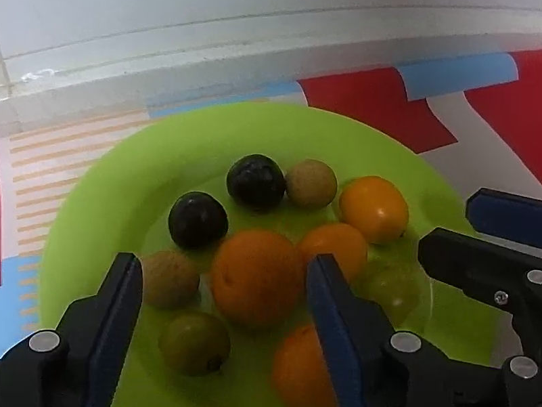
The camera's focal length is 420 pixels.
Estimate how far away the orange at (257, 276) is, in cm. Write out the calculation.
Actual size ≈ 4.1 cm
Edges: (257, 229), (257, 328)
Apparent size = 328 - 229 = 99 px
Distance from the camera = focal length · actual size / apparent size = 420 · 4.1 / 99 = 17.4 cm
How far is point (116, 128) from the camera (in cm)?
24.9
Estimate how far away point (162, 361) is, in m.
0.158
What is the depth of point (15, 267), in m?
0.194
